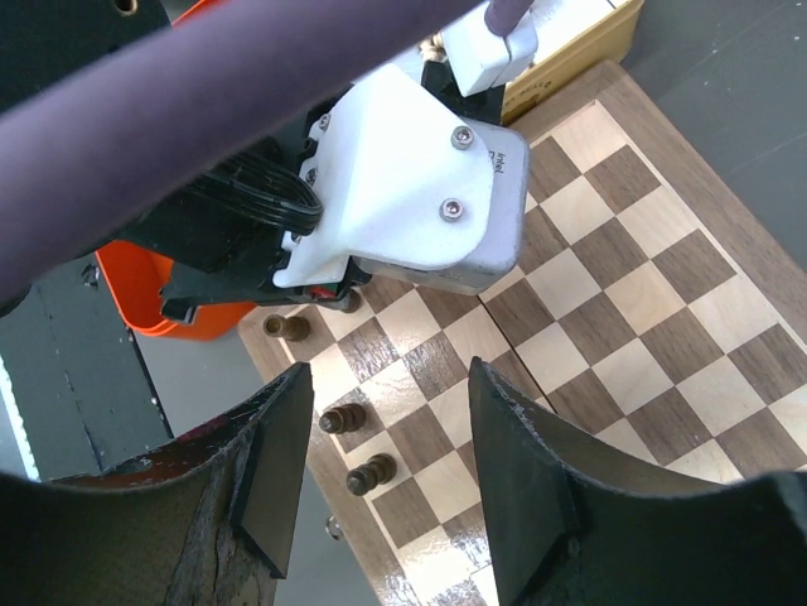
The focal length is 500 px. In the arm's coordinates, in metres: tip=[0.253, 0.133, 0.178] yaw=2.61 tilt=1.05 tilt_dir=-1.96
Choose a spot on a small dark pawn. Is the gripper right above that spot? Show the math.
Small dark pawn: at (380, 470)
Going straight down, the gripper lands at: (452, 381)
Offset right in the image ≈ -0.039 m
Offset up in the image ≈ -0.048 m
Image right, in the arm's axes = (cos(yaw), sin(yaw)) = (cos(2.61), sin(2.61)) = (-0.862, 0.507)
Image up, in the arm's axes = (-sin(yaw), cos(yaw)) = (-0.507, -0.862)
Move = offset right · image right + offset up · image up = -0.039 · (-0.862, 0.507) + (-0.048) · (-0.507, -0.862) = (0.058, 0.022) m
Target = tip + move = (0.253, 0.133) + (0.058, 0.022) = (0.311, 0.155) m
Distance to move = √(0.058² + 0.022²) = 0.062 m
Lined up (within 0.02 m)? 0.062 ≥ 0.02, so no
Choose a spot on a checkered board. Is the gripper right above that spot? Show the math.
Checkered board: at (626, 321)
Going straight down, the gripper lands at: (452, 381)
Offset right in the image ≈ 0.095 m
Offset up in the image ≈ 0.032 m
Image right, in the arm's axes = (cos(yaw), sin(yaw)) = (cos(2.61), sin(2.61)) = (-0.862, 0.507)
Image up, in the arm's axes = (-sin(yaw), cos(yaw)) = (-0.507, -0.862)
Move = offset right · image right + offset up · image up = 0.095 · (-0.862, 0.507) + 0.032 · (-0.507, -0.862) = (-0.098, 0.021) m
Target = tip + move = (0.253, 0.133) + (-0.098, 0.021) = (0.155, 0.154) m
Distance to move = √((-0.098)² + 0.021²) = 0.100 m
Lined up (within 0.02 m)? 0.100 ≥ 0.02, so no
